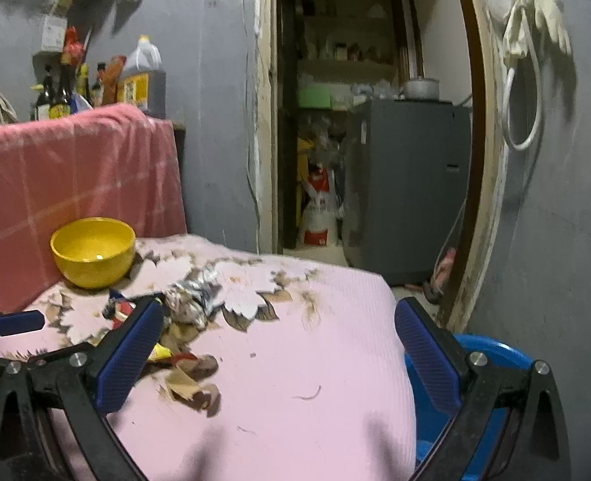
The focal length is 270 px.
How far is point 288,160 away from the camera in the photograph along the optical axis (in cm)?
150.6

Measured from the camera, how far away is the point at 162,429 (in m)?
0.146

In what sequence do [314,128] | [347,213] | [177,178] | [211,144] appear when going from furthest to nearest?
[314,128], [347,213], [211,144], [177,178]

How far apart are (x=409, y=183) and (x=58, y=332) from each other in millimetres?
1169

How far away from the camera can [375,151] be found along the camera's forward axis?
0.998 m

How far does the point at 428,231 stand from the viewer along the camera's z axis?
1.111m

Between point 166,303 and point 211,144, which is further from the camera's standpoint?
point 211,144

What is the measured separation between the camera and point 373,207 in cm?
108.7

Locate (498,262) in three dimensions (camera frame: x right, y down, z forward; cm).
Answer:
(70.7, 8.9, 73.8)

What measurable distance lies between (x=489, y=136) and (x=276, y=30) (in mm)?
716

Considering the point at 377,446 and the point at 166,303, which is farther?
the point at 166,303

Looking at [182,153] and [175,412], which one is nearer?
[175,412]

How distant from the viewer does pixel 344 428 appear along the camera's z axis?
16.0 centimetres

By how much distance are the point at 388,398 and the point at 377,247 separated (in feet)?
3.356

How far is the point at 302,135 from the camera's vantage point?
1.606 meters

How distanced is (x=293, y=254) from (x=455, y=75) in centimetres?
138.5

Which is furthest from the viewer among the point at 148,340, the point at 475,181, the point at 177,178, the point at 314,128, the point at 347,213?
the point at 314,128

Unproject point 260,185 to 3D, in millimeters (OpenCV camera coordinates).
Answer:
(-96, -151, 728)

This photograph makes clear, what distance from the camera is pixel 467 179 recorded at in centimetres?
101.9

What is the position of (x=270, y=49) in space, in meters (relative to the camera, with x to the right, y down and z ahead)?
(-0.060, -0.511, 0.591)

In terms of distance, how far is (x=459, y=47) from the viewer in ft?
2.889

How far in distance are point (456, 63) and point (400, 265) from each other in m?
1.069

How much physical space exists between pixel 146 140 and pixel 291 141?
43.59 inches
